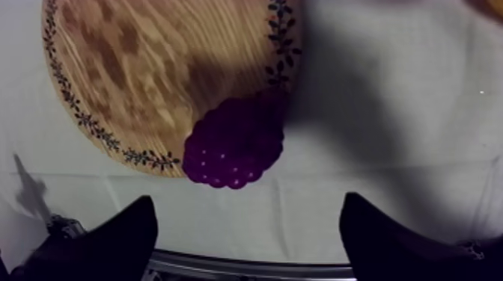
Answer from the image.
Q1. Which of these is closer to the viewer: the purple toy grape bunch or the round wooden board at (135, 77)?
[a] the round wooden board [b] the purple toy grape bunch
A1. [b] the purple toy grape bunch

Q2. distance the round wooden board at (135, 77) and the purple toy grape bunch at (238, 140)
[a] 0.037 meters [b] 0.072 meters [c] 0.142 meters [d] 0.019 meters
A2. [c] 0.142 meters

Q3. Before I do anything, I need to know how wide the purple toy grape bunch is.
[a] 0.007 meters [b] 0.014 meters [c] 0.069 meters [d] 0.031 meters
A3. [c] 0.069 meters

